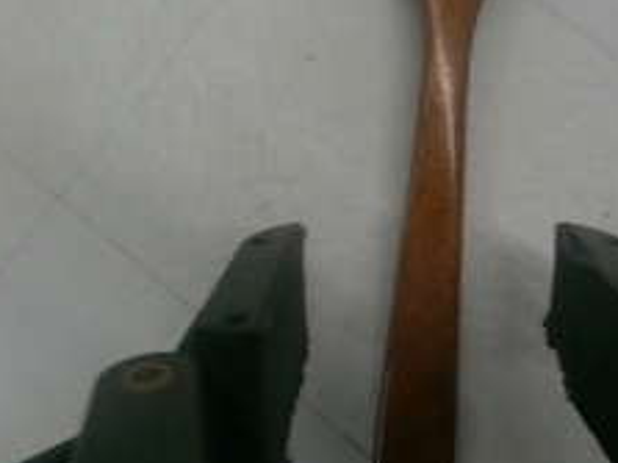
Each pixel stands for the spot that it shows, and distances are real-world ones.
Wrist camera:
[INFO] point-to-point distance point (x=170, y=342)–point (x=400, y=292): 5.1 centimetres
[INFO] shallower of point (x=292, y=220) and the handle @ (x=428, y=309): The handle @ (x=428, y=309)
